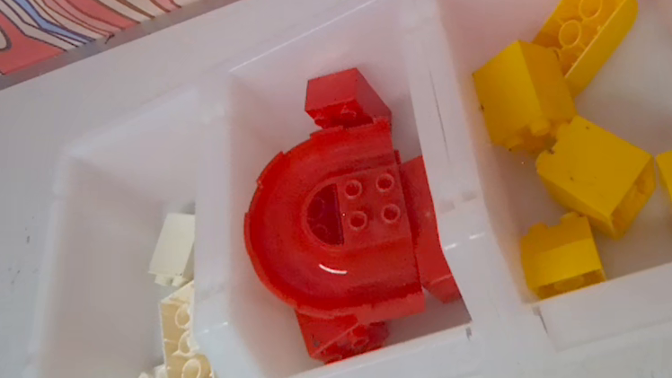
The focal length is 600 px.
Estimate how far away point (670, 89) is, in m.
0.300
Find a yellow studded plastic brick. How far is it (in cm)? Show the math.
Pixel: (598, 173)
Edges: (553, 143), (642, 205)
Size in pixels = sqrt((642 - 553)^2 + (205 - 143)^2) = 108 px
Actual size ≈ 4.6 cm
Depth = focal length * actual size / size in pixels = 600 * 4.6 / 108 = 25.6 cm
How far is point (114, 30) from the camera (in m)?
0.587
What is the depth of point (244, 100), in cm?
33.3
